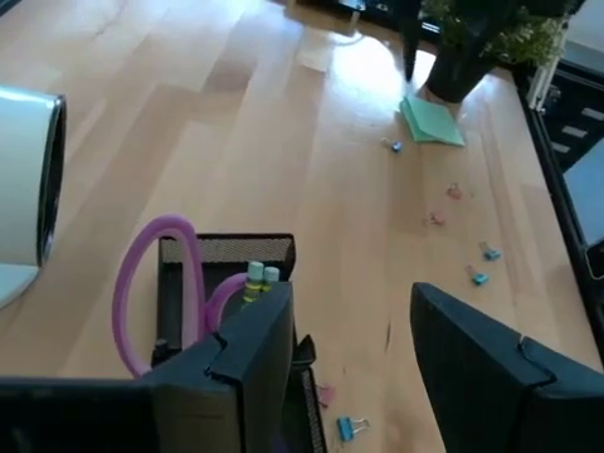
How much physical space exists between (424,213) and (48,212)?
0.359 meters

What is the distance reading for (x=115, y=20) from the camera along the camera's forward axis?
0.510m

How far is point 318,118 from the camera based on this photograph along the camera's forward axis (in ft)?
1.656

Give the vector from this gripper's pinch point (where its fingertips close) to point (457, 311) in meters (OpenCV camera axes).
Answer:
(0.021, -0.003, -0.025)

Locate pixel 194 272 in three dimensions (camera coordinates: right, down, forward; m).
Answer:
(-0.047, 0.020, 0.180)

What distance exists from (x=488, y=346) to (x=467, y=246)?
1.332 ft

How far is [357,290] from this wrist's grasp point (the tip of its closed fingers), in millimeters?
273

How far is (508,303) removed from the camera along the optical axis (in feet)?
1.356

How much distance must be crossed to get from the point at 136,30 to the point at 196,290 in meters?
0.456

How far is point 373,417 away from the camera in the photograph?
0.312m

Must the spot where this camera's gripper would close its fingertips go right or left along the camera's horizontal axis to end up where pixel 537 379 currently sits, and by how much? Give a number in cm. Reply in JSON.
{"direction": "right", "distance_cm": 2.3}

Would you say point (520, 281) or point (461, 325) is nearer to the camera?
point (461, 325)

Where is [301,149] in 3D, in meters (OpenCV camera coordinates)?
(-0.001, -0.088, 0.465)

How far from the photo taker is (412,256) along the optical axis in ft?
1.368

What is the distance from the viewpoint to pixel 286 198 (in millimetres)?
418

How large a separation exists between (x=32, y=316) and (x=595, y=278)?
21.12 inches

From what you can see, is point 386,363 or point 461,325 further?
point 386,363

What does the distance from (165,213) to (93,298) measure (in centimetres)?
9.6

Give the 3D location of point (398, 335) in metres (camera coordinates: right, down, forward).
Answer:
(0.086, 0.097, 0.360)

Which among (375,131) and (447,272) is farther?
(375,131)

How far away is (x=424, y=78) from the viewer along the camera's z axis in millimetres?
626

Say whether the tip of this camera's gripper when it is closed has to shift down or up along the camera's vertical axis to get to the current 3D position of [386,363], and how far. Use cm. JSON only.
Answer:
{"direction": "down", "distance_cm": 9.5}

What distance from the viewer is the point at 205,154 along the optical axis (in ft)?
1.389

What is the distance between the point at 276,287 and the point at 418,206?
38.9 cm

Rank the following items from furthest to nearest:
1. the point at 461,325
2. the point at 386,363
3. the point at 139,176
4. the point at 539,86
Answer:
1. the point at 539,86
2. the point at 139,176
3. the point at 386,363
4. the point at 461,325

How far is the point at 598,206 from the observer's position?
1942 millimetres

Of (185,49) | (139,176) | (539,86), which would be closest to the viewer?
(139,176)
